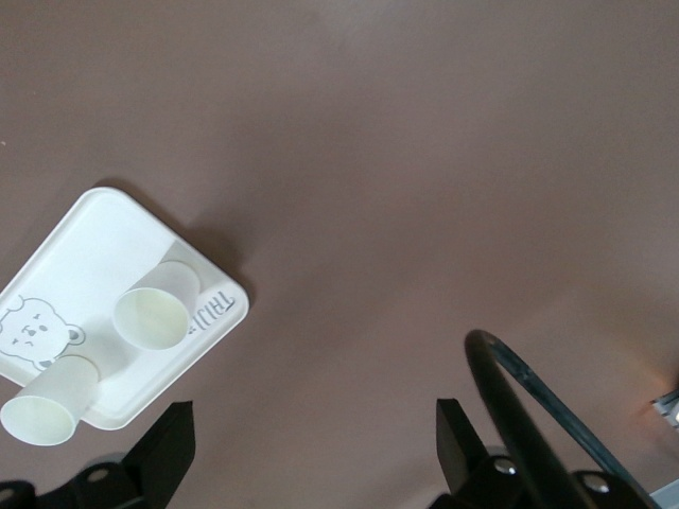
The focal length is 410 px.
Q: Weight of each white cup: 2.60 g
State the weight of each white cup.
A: 2.60 g
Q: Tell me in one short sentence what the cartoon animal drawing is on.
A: The cartoon bear is on the white tray.
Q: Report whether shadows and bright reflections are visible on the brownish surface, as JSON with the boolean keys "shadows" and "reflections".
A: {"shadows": true, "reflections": true}
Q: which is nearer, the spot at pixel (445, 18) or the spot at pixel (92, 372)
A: spot at pixel (445, 18)
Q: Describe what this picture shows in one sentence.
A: Two white cups lie on their sides at a white tray decorated with a cartoon bear, on a plain brownish surface, with black gripper parts and a dark cable along the bottom of the view.
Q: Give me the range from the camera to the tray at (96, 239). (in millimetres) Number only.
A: 453
